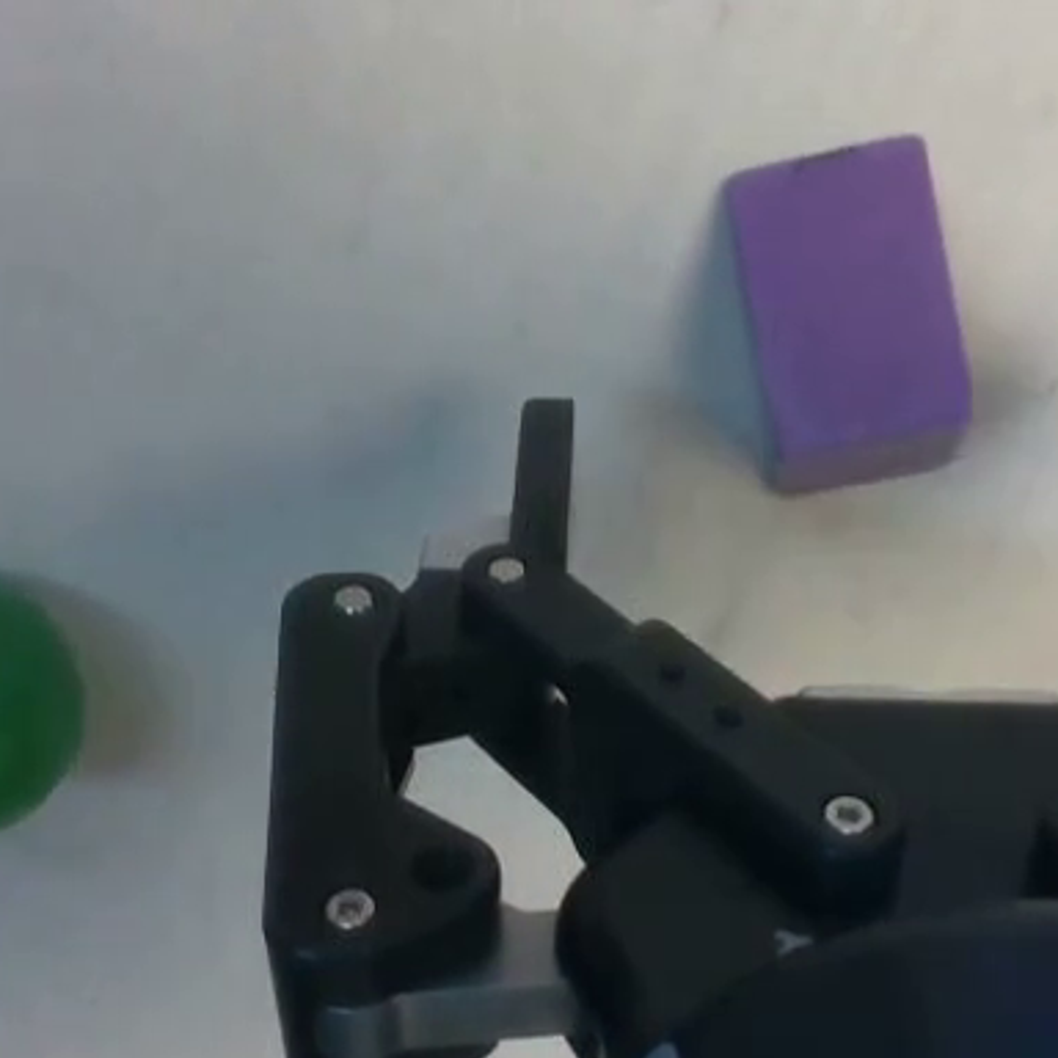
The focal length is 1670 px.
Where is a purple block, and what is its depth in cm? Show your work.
Position in the image: (861, 359)
Edge pixels: (827, 151), (877, 478)
Apparent span = √((877 − 827)² + (478 − 151)²) = 331 px
Real span ≈ 5.1 cm
Depth = focal length × real span / apparent span = 1670 × 5.1 / 331 = 25.7 cm
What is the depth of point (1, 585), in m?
0.287
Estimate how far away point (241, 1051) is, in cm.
38.1
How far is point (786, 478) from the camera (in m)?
0.263
